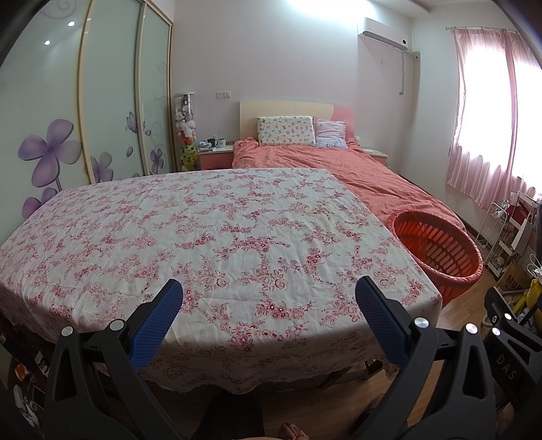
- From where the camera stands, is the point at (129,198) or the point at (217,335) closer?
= point at (217,335)
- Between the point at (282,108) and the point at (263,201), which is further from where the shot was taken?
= point at (282,108)
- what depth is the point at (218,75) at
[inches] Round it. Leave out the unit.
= 81
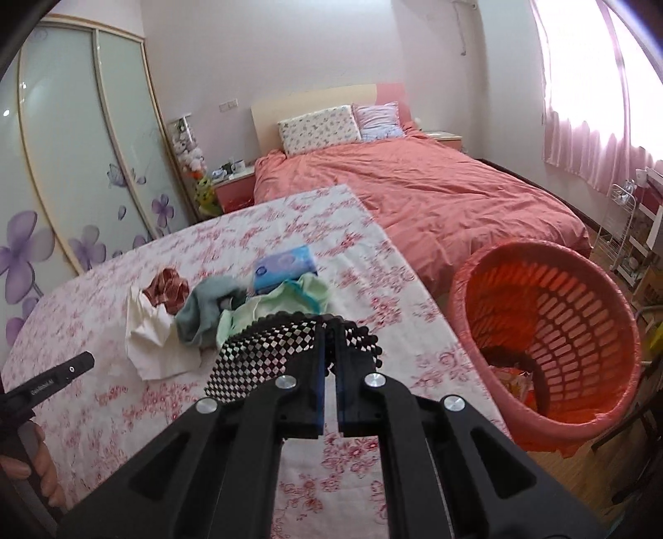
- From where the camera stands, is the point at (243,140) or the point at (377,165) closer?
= point at (377,165)
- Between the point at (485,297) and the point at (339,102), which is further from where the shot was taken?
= point at (339,102)
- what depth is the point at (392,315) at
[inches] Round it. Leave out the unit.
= 9
